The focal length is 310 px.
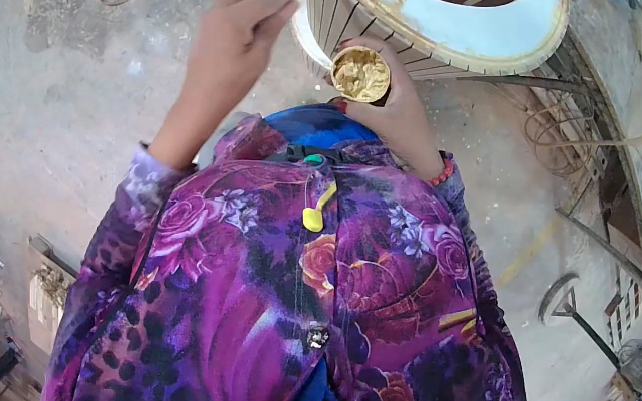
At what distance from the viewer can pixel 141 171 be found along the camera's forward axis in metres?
0.23

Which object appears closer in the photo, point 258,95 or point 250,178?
point 250,178

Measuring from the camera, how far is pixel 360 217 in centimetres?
19.8

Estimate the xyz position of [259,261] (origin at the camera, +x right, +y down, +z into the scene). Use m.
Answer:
(-0.034, 0.034, 0.169)

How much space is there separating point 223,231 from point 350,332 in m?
0.09

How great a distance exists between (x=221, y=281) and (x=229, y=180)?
0.08m

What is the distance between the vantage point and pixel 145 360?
0.420 ft

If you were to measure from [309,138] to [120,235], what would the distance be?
0.20 meters

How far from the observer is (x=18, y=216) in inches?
47.65

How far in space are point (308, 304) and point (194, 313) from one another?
0.06m

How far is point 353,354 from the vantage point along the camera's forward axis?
0.503 feet

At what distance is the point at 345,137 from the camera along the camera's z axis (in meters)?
0.32

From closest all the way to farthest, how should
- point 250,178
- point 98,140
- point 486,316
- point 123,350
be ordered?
1. point 123,350
2. point 250,178
3. point 486,316
4. point 98,140

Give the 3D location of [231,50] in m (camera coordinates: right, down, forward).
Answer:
(-0.061, -0.110, 0.201)

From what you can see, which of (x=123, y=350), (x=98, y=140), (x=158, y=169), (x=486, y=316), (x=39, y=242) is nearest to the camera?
(x=123, y=350)

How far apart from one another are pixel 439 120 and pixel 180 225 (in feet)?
4.01

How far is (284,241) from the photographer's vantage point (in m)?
0.18

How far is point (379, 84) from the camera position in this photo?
0.975 ft

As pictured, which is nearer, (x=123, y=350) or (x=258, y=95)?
(x=123, y=350)

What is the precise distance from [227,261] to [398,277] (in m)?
0.10

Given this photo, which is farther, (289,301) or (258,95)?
(258,95)

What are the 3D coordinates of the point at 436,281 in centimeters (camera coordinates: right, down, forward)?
(7.6, 5.0, 18.5)

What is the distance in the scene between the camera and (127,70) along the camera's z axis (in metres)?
1.02
